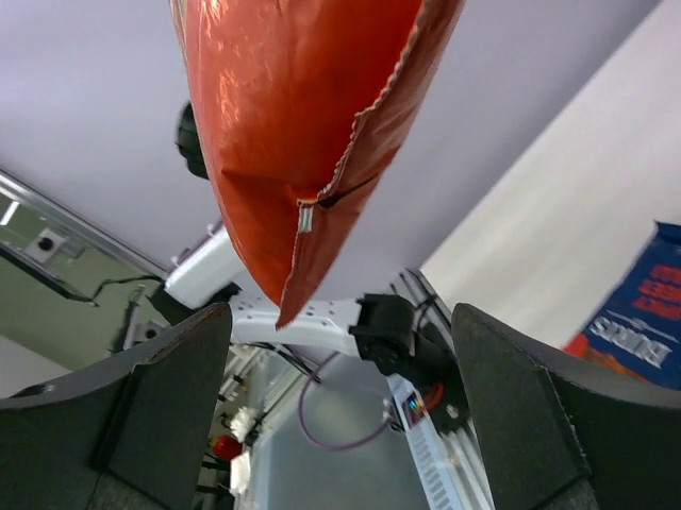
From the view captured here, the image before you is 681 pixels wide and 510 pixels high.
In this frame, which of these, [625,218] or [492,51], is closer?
[625,218]

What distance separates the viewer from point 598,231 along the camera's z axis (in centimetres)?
50.6

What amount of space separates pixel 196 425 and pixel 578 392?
97mm

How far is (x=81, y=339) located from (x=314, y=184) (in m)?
2.83

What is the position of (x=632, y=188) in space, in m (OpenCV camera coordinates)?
(0.351, -0.087, 0.502)

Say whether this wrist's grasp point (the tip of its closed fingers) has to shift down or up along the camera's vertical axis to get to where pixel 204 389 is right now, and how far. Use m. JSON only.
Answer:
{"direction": "down", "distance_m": 0.020}

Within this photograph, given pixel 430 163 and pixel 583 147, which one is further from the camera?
pixel 430 163

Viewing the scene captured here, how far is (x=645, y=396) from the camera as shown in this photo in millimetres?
68

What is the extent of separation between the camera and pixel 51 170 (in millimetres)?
716

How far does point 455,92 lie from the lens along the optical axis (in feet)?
2.44

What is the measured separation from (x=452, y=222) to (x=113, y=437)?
81.3cm

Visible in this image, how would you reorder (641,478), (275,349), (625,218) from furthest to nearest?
(275,349) → (625,218) → (641,478)

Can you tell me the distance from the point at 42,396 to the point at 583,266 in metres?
0.54

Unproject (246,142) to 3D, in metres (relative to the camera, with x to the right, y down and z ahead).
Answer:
(-0.030, -0.036, 0.128)

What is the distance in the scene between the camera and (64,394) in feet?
0.23

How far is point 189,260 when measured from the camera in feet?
1.68

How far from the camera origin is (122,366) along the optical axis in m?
0.09

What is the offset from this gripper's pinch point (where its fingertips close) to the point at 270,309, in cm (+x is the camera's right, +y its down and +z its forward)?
(-9.8, 4.8, 41.3)

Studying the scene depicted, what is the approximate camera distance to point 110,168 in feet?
2.37

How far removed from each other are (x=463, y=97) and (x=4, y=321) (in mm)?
2775

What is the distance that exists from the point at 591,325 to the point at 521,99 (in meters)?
0.51

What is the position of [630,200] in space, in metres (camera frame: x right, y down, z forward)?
(0.342, -0.071, 0.494)

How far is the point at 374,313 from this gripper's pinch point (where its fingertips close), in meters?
0.39

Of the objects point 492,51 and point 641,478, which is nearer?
point 641,478

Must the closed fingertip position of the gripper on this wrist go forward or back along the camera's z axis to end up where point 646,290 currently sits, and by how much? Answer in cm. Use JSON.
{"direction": "forward", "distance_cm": 24.0}

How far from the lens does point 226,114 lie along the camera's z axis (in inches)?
5.05

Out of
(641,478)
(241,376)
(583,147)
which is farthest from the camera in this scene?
(241,376)
